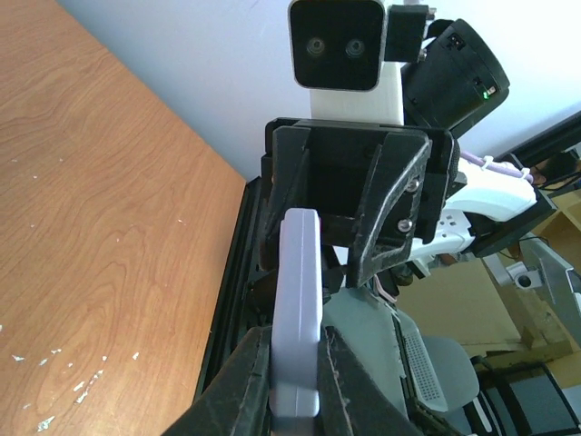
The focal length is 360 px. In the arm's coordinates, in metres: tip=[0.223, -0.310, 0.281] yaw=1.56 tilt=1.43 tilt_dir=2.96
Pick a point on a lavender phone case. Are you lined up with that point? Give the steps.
Lavender phone case: pixel (300, 291)
Where the gripper would land, going straight down: below the image
Gap right in the image ≈ -0.010 m
Gap up in the image ≈ 0.007 m
Image right, in the arm's axes = (cos(yaw), sin(yaw)) = (cos(1.56), sin(1.56)) = (0.011, 1.000)
Image up, in the arm's axes = (-sin(yaw), cos(yaw)) = (-1.000, 0.011)
Move = gap right · image right + gap up · image up = -0.010 · (0.011, 1.000) + 0.007 · (-1.000, 0.011) = (-0.007, -0.010) m
Goal = tip + move = (0.223, -0.310) + (-0.007, -0.010) = (0.216, -0.320) m
Distance to move = √((-0.007)² + (-0.010)²) = 0.012 m
Lined up (within 0.02 m)? 0.012 < 0.02, so yes
